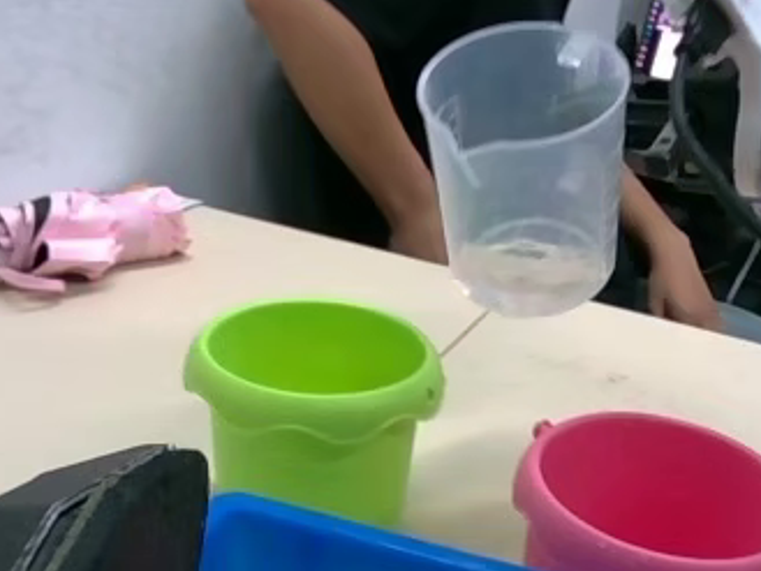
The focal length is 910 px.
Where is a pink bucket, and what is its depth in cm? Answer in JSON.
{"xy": [704, 521], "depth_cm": 38.2}
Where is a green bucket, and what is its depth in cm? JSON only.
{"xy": [329, 352], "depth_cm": 46.0}
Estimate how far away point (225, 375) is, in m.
0.374
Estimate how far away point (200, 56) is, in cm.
90.4
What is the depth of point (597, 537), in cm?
30.7
